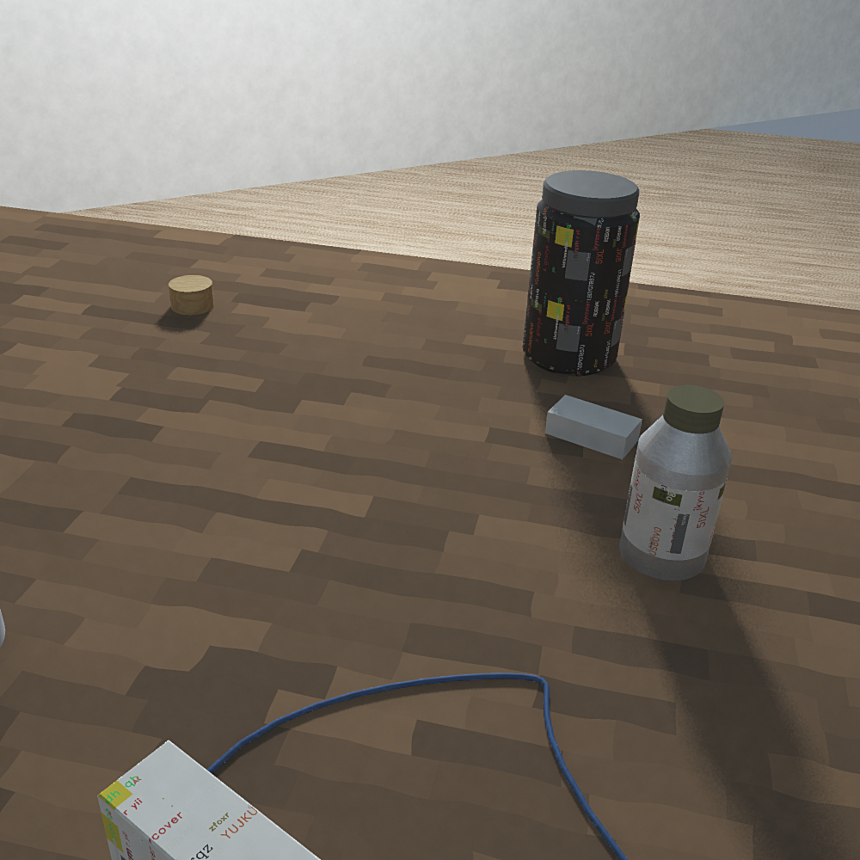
- how much behind the jar near [580, 271] is point [393, 6]
Measure in centimetres.
= 290.5
- Point [641, 267]: less than 200 cm from camera? (yes/no)
= No
- Straight-line distance, the jar near [580, 271] to the block near [593, 426], in centimetres?
= 12.4
- How far off is the block near [593, 426] from whoever took this picture, in centimetres?
= 64.8
- Find out if the cylinder near [191, 294] is farther than 200 cm from the camera
(yes/no)
= No
- How far is point [102, 854] from where the picture was taken, in centimetres?
= 38.2
